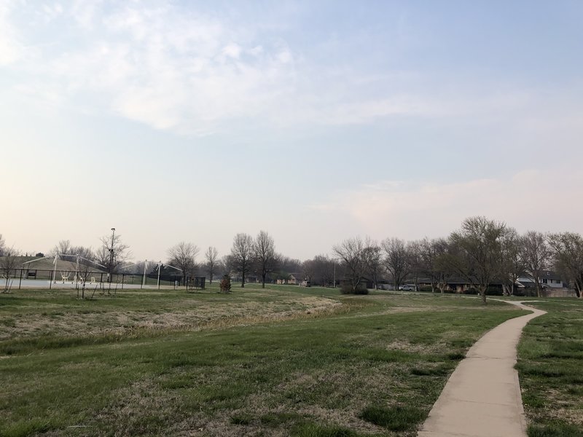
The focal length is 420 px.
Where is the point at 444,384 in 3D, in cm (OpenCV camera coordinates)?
(282, 305, 774)

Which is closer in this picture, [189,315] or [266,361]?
[266,361]

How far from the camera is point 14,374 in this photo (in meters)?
9.02

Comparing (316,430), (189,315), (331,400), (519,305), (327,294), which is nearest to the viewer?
(316,430)

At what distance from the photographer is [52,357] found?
11.6 m

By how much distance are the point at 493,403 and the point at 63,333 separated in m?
17.9

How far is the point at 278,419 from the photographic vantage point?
559cm

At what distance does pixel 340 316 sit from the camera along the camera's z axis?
25516mm

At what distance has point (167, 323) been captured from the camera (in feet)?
76.8

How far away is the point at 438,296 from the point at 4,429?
64839 millimetres

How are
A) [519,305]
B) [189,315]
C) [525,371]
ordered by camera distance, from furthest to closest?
[519,305], [189,315], [525,371]

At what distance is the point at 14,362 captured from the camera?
435 inches

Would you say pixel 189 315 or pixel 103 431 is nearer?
pixel 103 431

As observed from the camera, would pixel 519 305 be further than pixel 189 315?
Yes

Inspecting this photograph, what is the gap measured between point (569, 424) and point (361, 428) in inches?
108

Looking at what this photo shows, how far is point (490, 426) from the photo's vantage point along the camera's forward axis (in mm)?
5309

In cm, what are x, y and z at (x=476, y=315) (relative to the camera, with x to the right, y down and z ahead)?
(1143, 597, 2603)

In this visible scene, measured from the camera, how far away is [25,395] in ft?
22.8

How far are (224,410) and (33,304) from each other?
23460 mm

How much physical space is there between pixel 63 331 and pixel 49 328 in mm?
582

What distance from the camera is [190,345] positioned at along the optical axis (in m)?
12.4

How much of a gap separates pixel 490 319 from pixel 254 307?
1859cm

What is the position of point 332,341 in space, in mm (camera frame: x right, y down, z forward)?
(1270, 3787, 12977)
